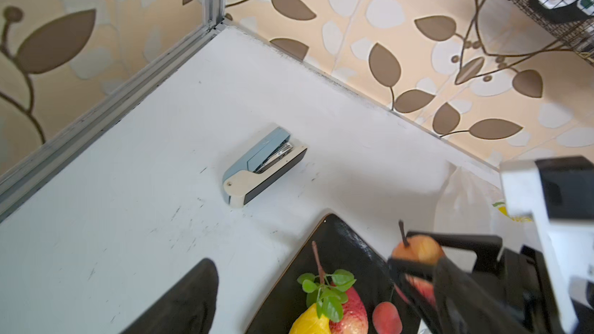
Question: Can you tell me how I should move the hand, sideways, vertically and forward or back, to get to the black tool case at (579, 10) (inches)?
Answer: 13 inches right, 3 inches up, 11 inches forward

